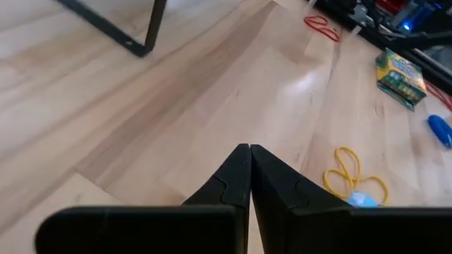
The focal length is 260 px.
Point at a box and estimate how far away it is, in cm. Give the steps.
Location: (401, 83)
Edge pixels: (376, 61), (425, 96)
Apparent size = √((425 - 376)² + (96 - 61)²) = 60 px
Real size ≈ 9.7 cm
Distance = focal length · real size / apparent size = 260 · 9.7 / 60 = 42.0 cm
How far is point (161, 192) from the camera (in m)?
0.161
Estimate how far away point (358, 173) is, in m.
0.251
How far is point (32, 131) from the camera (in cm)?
15.2
